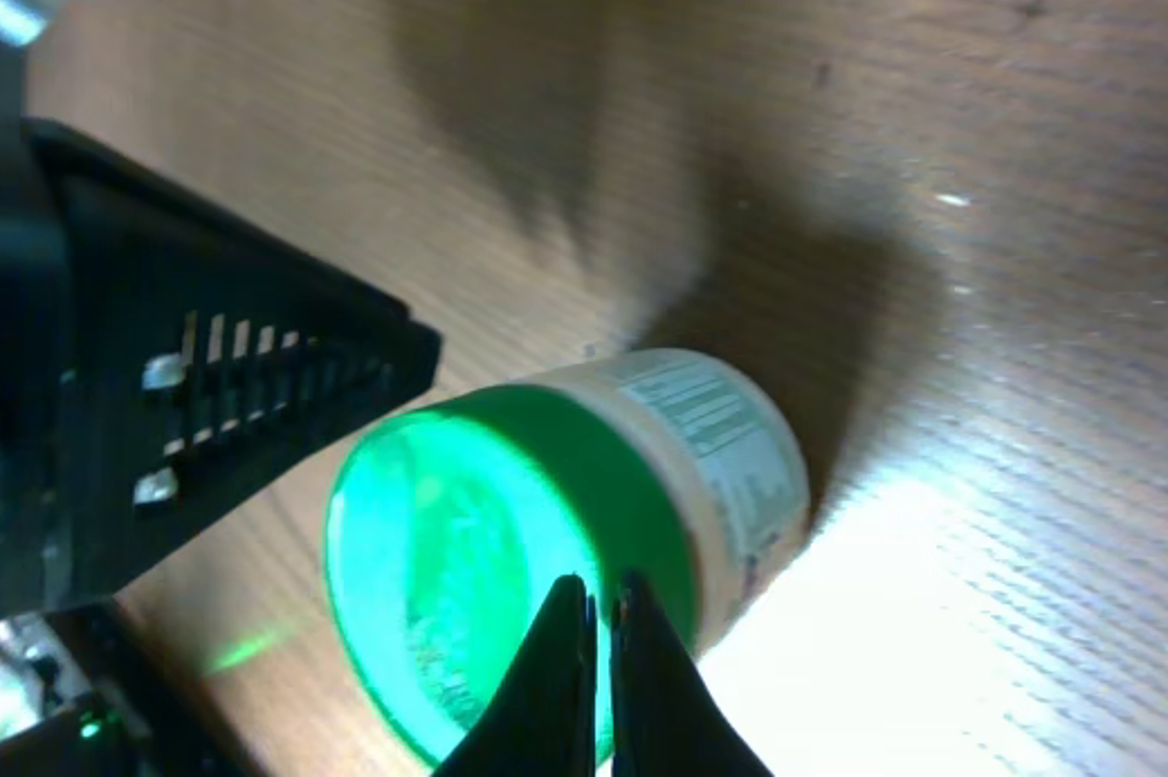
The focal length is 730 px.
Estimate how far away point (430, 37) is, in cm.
21.5
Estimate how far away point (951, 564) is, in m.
0.153
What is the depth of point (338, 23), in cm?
23.7
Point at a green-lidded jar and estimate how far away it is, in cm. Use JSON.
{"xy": [612, 465], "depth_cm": 11.8}
